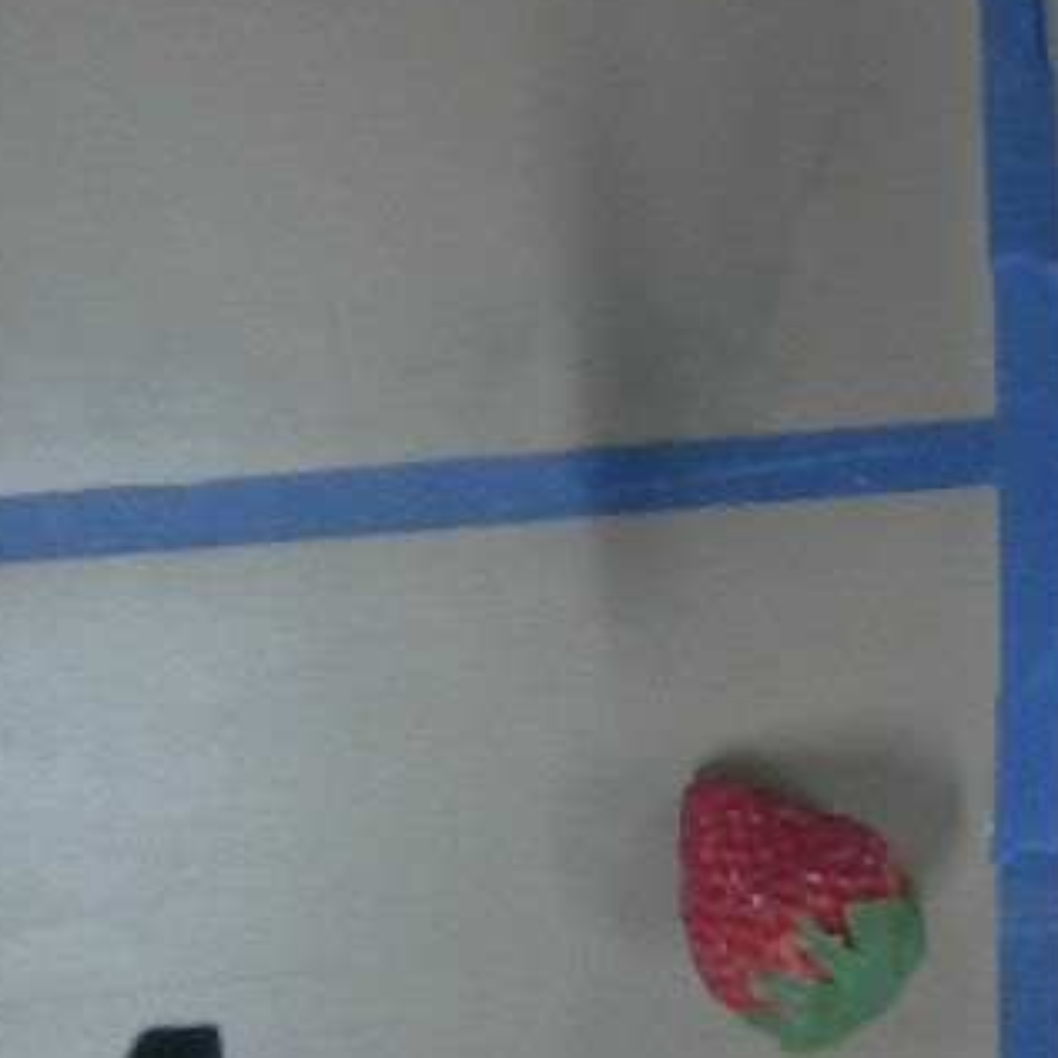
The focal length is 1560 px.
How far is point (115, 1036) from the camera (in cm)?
23.7
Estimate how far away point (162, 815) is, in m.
0.23
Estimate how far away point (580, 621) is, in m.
0.22
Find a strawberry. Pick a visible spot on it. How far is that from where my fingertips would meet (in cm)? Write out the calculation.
Where the fingertips would meet: at (687, 1053), depth ≈ 16.0 cm
Strawberry: at (801, 905), depth ≈ 20.5 cm
Forward = object depth − fingertip depth = 20.5 − 16.0 = 4.5 cm
Right of the fingertips ≈ 1.8 cm
Down from the fingertips ≈ -0.4 cm
Distance = √(forward² + right² + down²) = √(4.5² + 1.8² + (-0.4)²) = 4.9 cm
